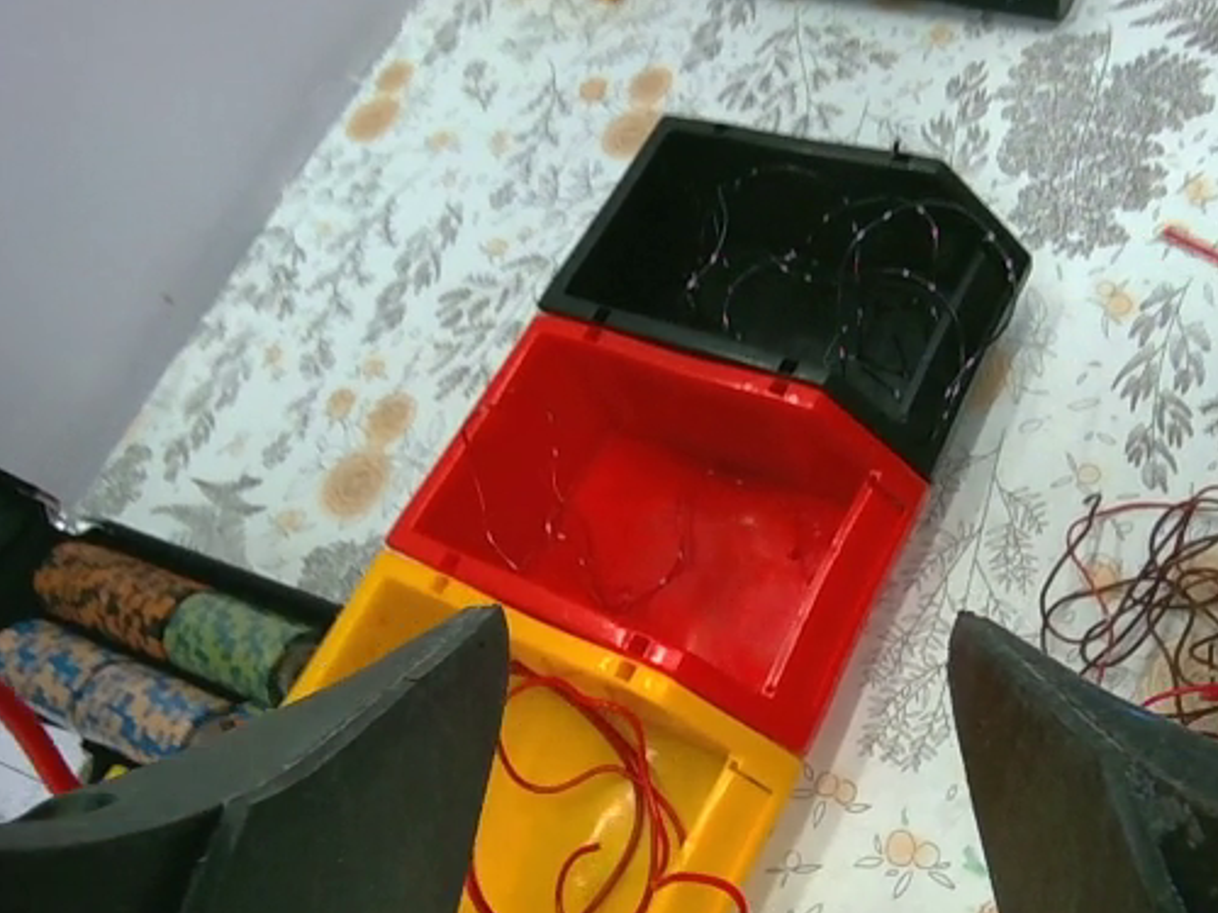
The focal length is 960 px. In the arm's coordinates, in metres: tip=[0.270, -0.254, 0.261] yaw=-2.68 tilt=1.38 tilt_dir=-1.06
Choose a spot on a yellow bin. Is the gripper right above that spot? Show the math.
Yellow bin: at (724, 777)
Where the gripper would land: (894, 870)
Error right in the image ≈ -0.053 m
Error up in the image ≈ 0.026 m
Image right, in the arm's axes = (cos(yaw), sin(yaw)) = (cos(-2.68), sin(-2.68)) = (-0.895, -0.445)
Image up, in the arm's axes = (-sin(yaw), cos(yaw)) = (0.445, -0.895)
Move = error right × image right + error up × image up = -0.053 × (-0.895, -0.445) + 0.026 × (0.445, -0.895) = (0.059, 0.000) m
New position = tip + move = (0.270, -0.254) + (0.059, 0.000) = (0.329, -0.254) m
Length of the move = √(0.059² + 0.000²) = 0.059 m
Lined up (within 0.02 m)? 0.059 ≥ 0.02, so no
